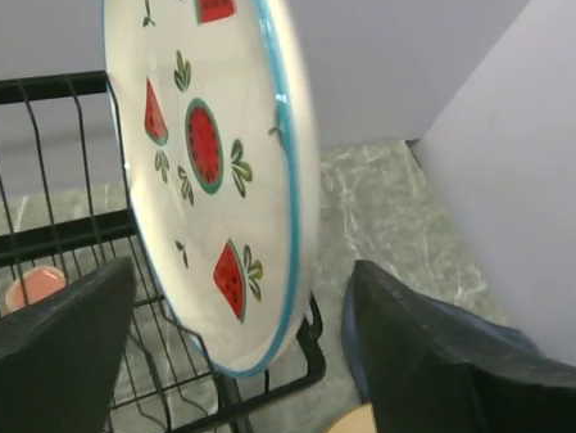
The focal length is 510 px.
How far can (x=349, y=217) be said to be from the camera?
60.2 cm

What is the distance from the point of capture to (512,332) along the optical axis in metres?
0.575

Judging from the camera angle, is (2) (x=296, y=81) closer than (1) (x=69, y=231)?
Yes

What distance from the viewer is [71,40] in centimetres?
36.9

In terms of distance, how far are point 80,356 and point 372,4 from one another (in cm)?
42.8

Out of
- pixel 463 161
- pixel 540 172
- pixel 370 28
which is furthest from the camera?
pixel 463 161

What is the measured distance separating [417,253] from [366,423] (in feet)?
0.721

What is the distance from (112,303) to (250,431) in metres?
0.312

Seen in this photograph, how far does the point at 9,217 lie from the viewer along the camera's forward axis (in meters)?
0.444

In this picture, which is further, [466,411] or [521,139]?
[521,139]

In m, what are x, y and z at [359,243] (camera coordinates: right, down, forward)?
(0.082, 0.031, 0.587)

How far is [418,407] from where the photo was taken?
0.093 metres

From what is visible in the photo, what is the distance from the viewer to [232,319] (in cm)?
20.4

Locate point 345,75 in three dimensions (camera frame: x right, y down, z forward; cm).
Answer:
(5.9, -14.7, 52.7)

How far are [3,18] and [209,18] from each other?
247mm

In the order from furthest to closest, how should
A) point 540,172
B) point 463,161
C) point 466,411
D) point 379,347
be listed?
point 463,161 > point 540,172 > point 379,347 > point 466,411

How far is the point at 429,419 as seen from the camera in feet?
0.286

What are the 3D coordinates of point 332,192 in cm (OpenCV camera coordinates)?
(5.3, -2.9, 61.4)

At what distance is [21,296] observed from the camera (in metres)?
0.345

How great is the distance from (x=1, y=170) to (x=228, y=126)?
37.9cm

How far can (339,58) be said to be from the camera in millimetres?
500

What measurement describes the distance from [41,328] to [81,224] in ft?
1.310

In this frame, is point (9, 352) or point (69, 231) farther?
point (69, 231)
